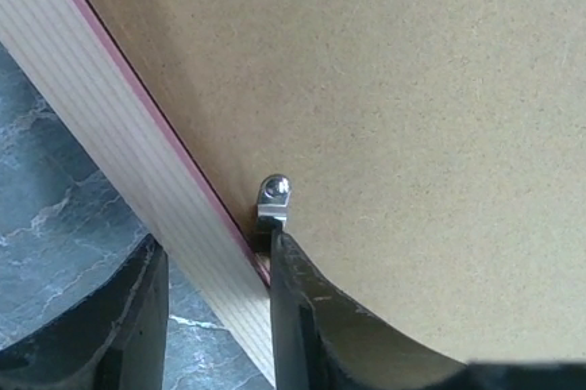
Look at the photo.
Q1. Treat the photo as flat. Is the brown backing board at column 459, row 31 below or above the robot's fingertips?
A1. The brown backing board at column 459, row 31 appears above the robot's fingertips in the photo.

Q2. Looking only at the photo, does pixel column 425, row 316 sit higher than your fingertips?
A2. No.

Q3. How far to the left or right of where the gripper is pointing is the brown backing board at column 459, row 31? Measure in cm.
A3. From here, 5.3cm right.

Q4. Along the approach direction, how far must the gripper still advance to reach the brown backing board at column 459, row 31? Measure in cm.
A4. About 2.5cm along the axis.

